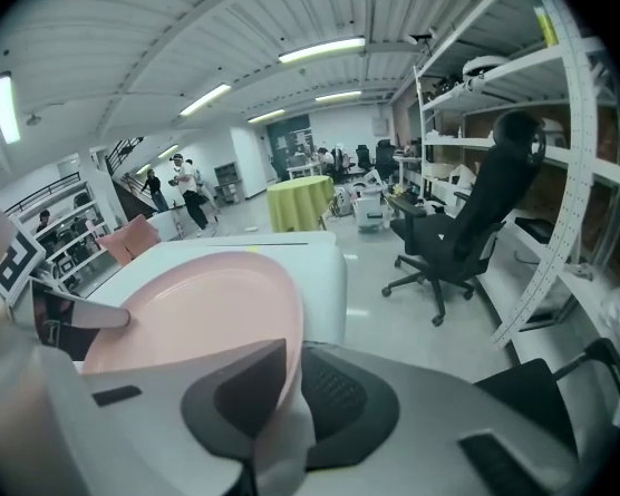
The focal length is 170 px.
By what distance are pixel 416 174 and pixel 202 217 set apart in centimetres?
506.5

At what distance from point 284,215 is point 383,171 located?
3588 mm

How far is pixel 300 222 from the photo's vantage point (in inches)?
56.31

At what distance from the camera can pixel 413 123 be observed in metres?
2.464

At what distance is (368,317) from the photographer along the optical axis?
1.024 m

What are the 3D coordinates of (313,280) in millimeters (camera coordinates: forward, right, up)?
(205, 5, -40)

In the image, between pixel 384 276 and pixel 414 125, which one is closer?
pixel 384 276

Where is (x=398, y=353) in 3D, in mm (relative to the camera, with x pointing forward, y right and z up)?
(779, 499, -571)

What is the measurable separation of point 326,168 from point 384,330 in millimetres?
4971

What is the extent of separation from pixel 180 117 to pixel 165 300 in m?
5.523

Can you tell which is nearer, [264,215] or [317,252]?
[317,252]

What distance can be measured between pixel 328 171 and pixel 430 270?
470.2cm

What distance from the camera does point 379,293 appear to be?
3.867 ft

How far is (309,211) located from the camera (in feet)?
4.566

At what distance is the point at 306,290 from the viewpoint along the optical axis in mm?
190

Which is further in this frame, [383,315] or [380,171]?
[380,171]

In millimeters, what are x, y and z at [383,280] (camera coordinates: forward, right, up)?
(1288, 586, -253)

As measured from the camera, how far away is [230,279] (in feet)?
0.516

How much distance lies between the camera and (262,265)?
0.153 meters

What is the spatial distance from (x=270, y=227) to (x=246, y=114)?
14.464 ft

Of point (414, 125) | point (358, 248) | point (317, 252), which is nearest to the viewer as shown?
point (317, 252)

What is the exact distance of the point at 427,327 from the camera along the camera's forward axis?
0.872 meters

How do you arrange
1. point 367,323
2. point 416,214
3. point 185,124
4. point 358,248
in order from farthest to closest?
point 185,124
point 358,248
point 367,323
point 416,214
